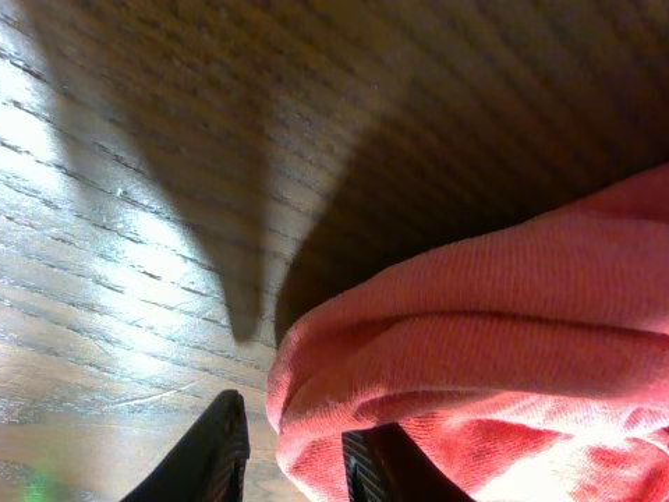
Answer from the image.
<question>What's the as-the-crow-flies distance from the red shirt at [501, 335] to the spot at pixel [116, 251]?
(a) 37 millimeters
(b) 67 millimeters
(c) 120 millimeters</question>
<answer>(b)</answer>
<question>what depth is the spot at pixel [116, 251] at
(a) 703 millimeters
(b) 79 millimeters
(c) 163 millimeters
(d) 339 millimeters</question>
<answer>(b)</answer>
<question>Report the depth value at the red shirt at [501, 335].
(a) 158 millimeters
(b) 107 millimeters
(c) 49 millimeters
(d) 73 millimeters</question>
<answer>(d)</answer>
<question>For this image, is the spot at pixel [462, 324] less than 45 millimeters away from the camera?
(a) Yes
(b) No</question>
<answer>(b)</answer>
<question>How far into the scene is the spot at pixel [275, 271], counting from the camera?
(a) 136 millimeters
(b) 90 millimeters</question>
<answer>(b)</answer>
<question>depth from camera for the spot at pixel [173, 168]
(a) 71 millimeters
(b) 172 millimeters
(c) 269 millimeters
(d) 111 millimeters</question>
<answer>(a)</answer>
